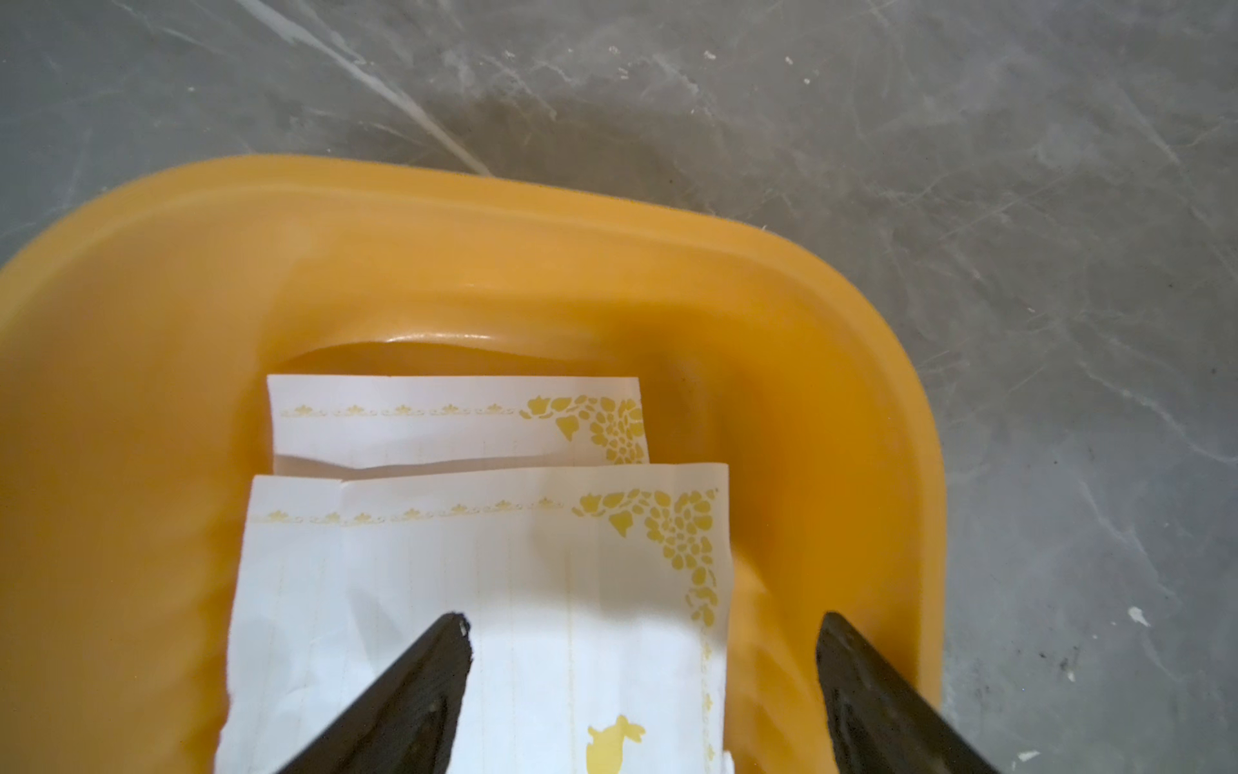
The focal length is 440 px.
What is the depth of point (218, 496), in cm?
10.8
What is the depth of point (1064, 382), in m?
0.171
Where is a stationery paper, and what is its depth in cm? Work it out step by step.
Location: (582, 560)
Edge pixels: (232, 618), (727, 618)
Apparent size = 727 - 232 = 495 px
Physical size ≈ 12.7 cm
Distance from the camera = focal length * physical size / apparent size = 440 * 12.7 / 495 = 11.3 cm
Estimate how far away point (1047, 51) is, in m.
0.178
